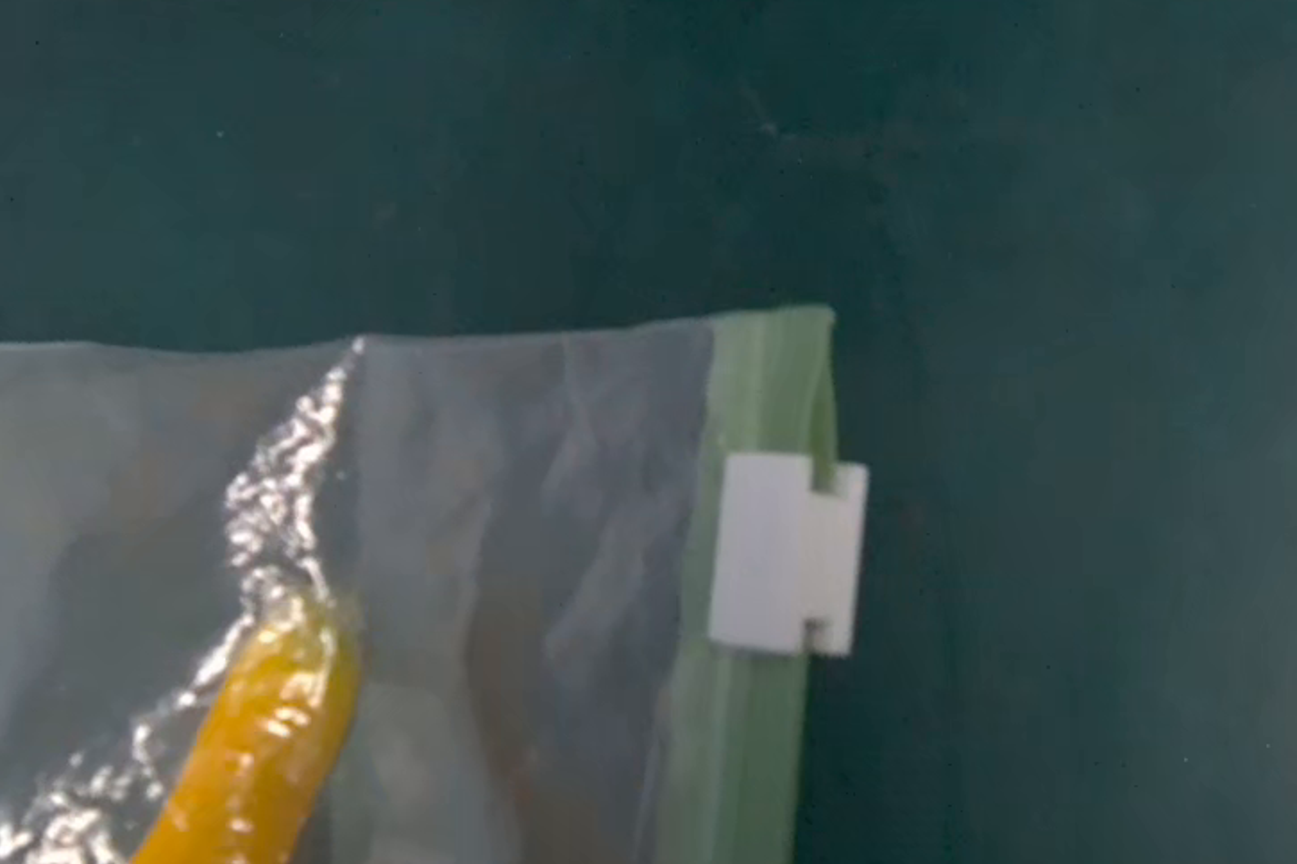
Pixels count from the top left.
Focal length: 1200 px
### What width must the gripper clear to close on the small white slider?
1.4 cm

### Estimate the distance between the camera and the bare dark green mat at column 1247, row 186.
11.1 cm

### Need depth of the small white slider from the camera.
11.6 cm

